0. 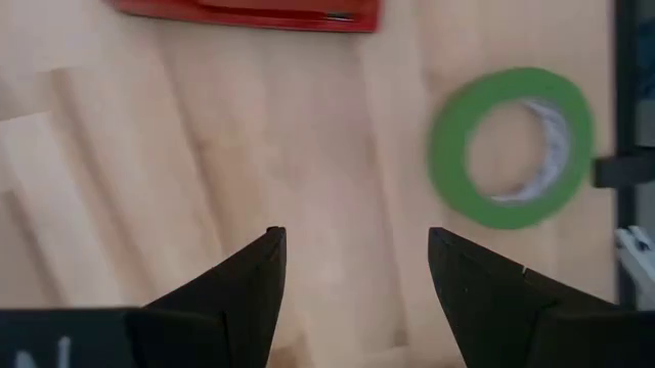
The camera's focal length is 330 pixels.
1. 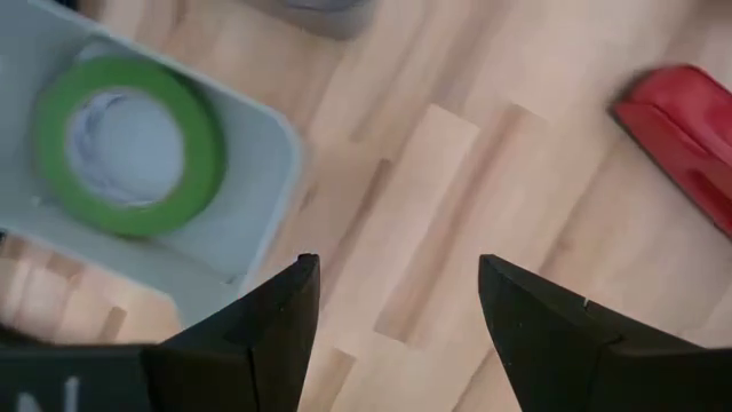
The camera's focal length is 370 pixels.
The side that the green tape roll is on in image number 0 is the right.
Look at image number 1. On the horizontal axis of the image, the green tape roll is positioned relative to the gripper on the left.
